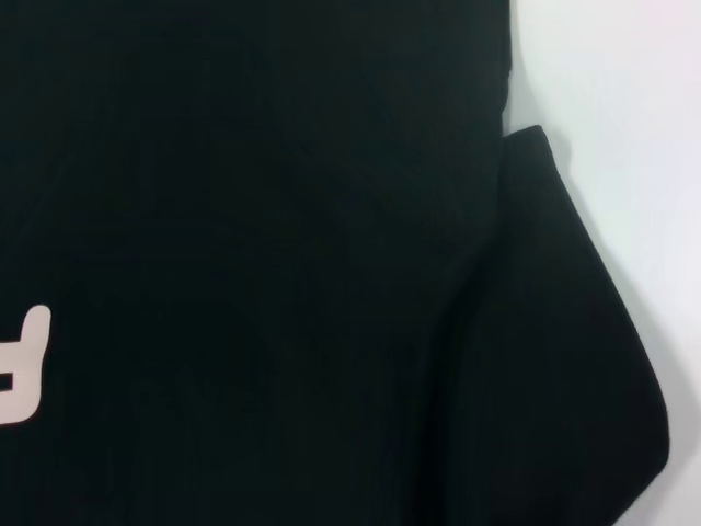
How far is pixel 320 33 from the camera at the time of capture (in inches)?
11.13

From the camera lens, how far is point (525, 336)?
0.23 meters

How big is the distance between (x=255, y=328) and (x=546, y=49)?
0.494ft

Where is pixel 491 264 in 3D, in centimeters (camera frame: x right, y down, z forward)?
(4.8, 0.0, 23.8)

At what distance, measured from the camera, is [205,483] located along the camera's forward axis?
23.4 cm

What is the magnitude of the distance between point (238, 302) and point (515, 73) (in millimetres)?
136

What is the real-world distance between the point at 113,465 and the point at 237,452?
0.05 meters

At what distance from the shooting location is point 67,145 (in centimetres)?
29.4

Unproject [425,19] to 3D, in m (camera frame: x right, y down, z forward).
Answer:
(0.028, -0.099, 0.271)

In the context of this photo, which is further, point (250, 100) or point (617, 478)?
point (250, 100)

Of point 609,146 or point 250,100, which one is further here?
point 250,100

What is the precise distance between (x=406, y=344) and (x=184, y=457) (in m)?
0.09

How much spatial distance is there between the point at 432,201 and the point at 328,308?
5.6 cm

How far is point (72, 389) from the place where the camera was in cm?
25.2

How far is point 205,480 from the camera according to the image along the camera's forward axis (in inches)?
9.23

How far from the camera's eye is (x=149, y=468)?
23.9cm

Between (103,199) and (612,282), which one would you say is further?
(103,199)

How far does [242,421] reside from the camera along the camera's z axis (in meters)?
0.24

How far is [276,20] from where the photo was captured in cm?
29.1

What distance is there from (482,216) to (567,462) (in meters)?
0.09

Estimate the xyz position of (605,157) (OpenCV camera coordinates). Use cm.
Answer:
(8.7, -3.8, 23.5)
